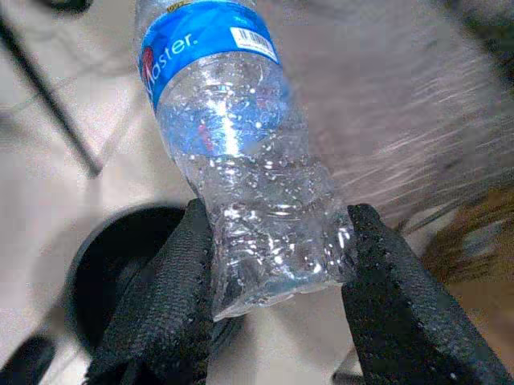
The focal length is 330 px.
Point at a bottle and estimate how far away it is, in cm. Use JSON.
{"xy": [233, 124], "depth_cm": 9.5}
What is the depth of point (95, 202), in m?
0.71
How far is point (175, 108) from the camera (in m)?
0.10
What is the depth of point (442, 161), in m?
0.40
